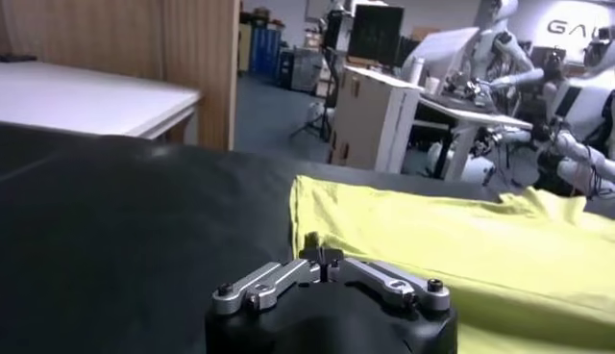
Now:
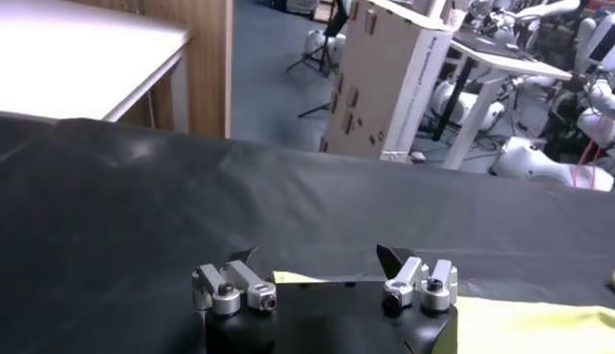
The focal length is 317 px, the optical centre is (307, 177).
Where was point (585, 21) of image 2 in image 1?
[547, 86]
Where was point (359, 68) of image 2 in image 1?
[348, 125]
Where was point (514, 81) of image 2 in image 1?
[494, 137]
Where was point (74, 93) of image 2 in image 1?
[112, 124]
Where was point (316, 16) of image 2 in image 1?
[318, 93]
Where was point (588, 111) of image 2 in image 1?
[564, 160]
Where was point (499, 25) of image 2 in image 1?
[476, 92]
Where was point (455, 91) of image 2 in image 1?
[443, 150]
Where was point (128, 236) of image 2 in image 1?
[147, 192]
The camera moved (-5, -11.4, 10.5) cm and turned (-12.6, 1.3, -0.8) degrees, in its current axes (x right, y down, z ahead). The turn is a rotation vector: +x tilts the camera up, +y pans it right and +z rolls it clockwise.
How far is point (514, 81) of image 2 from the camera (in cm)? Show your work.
Match in image 1: (494, 137)
Lens distortion: small
Corrected for the turn = (494, 137) rotated by (12.6, -1.3, 0.8) degrees = (495, 67)
Disparity in x = 495 − 514 = -19 px
Pixels from centre = 495 − 307 = 188 px
Depth = (focal length × move right − pixels from centre × move ahead) / disparity = (317 × (-5) − 188 × 10.5) / (-19) = (-1585 − 1974) / (-19) = -3559 / (-19) = 187.3 cm
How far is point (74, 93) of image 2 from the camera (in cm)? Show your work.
Match in image 1: (112, 124)
Lens distortion: small
Corrected for the turn = (112, 124) rotated by (12.6, -1.3, 0.8) degrees = (90, 44)
Disparity in y = 44 − 93 = -49 px
Pixels from centre = 44 − 177 = -133 px
Depth = (focal length × move down − pixels from centre × move ahead) / disparity = (317 × (-11.4) − (-133) × 10.5) / (-49) = (-3613.8 − (-1396.5)) / (-49) = -2217.3 / (-49) = 45.3 cm
